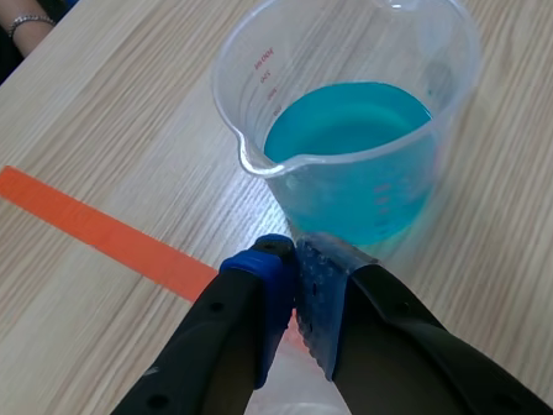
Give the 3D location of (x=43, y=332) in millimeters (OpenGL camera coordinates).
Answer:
(-121, -65, -243)

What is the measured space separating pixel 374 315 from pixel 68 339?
0.657 feet

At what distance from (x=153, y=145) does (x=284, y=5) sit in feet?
0.419

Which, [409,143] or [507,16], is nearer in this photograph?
[409,143]

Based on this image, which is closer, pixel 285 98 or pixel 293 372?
pixel 293 372

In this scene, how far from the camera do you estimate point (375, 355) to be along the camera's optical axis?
3.52 inches

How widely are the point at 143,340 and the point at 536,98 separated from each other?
234 mm

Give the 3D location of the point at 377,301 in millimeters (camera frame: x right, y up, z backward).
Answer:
(18, -17, -89)

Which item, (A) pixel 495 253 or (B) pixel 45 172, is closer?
(A) pixel 495 253

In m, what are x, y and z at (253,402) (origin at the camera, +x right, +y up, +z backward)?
(-0.010, -0.084, -0.206)

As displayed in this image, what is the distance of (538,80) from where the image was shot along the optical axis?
0.860ft

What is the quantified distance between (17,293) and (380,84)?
22.0 cm

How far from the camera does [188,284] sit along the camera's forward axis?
241 millimetres

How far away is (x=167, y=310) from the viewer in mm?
236

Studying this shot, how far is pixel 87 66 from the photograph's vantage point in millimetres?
347

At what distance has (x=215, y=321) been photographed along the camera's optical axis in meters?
0.084

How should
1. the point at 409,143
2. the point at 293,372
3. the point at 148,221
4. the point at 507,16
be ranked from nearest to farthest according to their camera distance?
the point at 409,143 → the point at 293,372 → the point at 148,221 → the point at 507,16

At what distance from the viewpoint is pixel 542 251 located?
215 millimetres

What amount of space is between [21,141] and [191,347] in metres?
0.299

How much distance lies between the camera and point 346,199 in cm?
18.8

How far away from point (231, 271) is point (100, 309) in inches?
6.52

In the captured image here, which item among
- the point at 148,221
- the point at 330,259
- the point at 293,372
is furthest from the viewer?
the point at 148,221

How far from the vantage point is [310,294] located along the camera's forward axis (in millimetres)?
114
